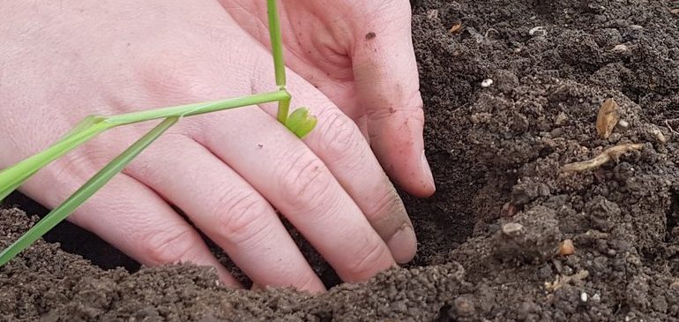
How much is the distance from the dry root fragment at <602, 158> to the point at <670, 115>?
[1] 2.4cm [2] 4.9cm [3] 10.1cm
2
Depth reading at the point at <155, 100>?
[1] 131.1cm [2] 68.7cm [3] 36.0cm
3
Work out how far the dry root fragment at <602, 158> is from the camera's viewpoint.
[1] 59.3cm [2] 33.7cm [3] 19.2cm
2
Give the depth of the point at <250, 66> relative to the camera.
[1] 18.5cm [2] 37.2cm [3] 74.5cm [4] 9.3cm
2
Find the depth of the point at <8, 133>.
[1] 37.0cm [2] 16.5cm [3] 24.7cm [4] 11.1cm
1
